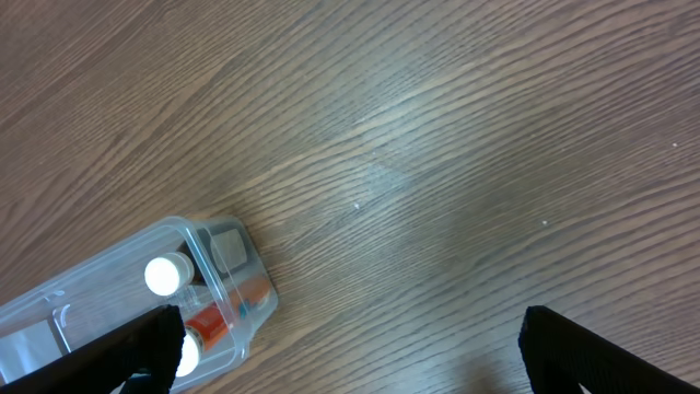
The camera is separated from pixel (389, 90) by 13.1 in.
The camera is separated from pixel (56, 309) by 17.5 in.
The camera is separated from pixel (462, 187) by 12.9 in.
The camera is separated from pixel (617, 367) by 2.4 in.
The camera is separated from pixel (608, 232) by 12.0 in.
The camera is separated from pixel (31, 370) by 15.7 in.
